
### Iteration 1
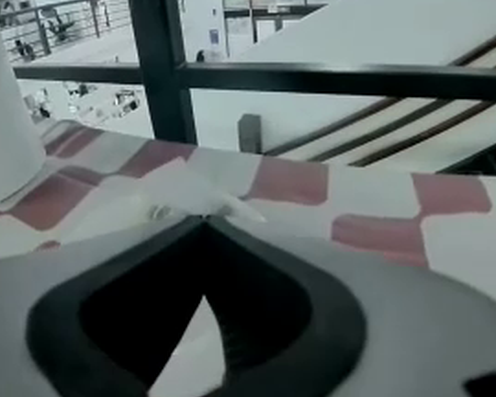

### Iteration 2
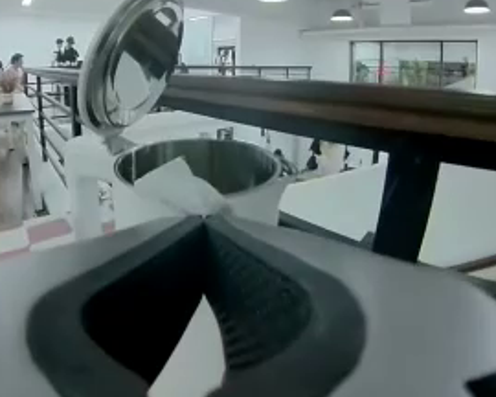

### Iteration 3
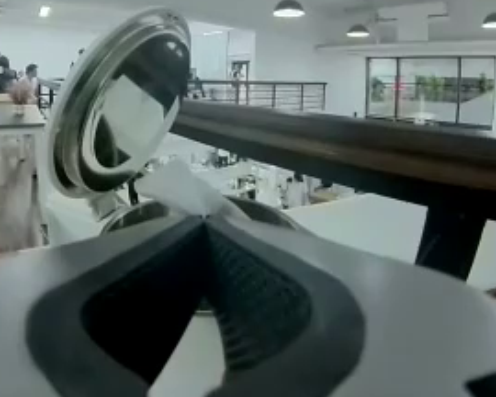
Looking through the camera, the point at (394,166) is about 0.280 meters away.
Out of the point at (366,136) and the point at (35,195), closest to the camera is the point at (366,136).
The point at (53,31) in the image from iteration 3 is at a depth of 3.520 meters.
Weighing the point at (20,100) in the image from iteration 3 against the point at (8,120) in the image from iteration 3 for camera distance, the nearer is the point at (8,120) in the image from iteration 3.
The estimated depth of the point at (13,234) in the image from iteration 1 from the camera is 0.201 meters.
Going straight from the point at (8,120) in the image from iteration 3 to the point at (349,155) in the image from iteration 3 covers 2.131 meters.
